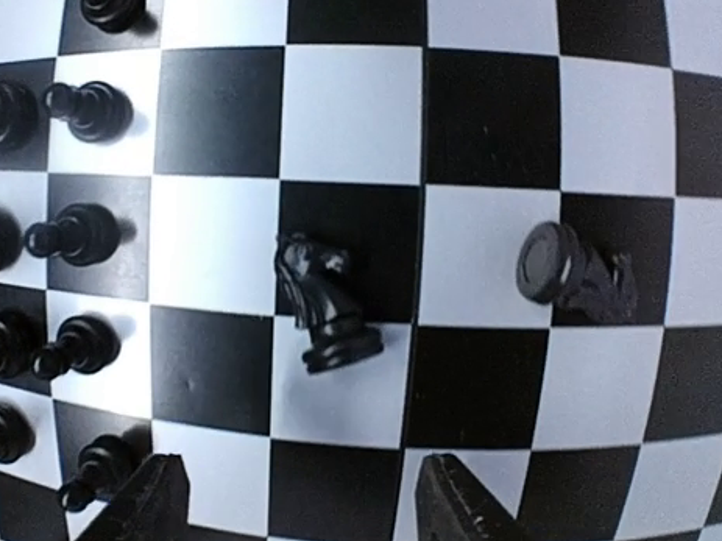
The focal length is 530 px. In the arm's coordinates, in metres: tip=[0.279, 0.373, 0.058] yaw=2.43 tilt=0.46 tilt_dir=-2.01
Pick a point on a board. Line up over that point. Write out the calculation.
Board: pixel (429, 45)
Spot straight below the gripper: (316, 432)
Offset right in the image ≈ 0.028 m
Offset up in the image ≈ 0.090 m
Image right, in the arm's axes = (cos(yaw), sin(yaw)) = (cos(2.43), sin(2.43)) = (-0.757, 0.653)
Image up, in the arm's axes = (-sin(yaw), cos(yaw)) = (-0.653, -0.757)
Move = offset right * image right + offset up * image up = 0.028 * (-0.757, 0.653) + 0.090 * (-0.653, -0.757) = (-0.080, -0.050) m
Target = tip + move = (0.279, 0.373) + (-0.080, -0.050) = (0.199, 0.323) m
Distance to move = sqrt((-0.080)^2 + (-0.050)^2) = 0.094 m
Lined up before moving (within 0.02 m)? 0.094 >= 0.02, so no
